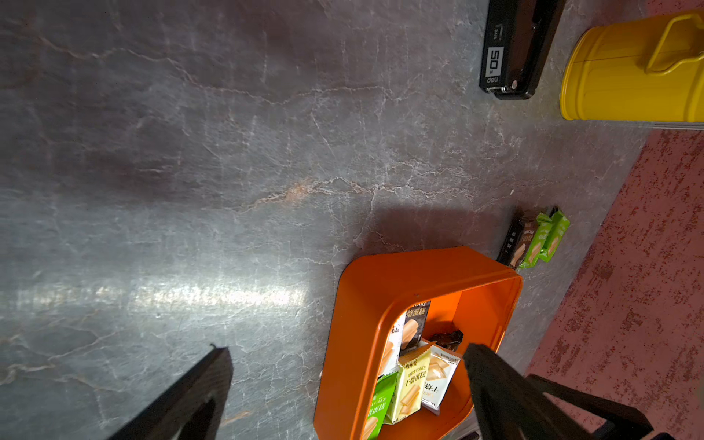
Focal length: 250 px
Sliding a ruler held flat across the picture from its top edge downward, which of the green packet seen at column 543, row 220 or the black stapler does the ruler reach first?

The black stapler.

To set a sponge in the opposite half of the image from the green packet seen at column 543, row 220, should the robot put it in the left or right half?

Left.

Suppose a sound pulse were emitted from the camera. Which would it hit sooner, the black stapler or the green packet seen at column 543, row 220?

The black stapler.

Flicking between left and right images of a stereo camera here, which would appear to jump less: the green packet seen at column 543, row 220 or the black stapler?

The green packet.

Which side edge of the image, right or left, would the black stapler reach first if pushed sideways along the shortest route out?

Right.

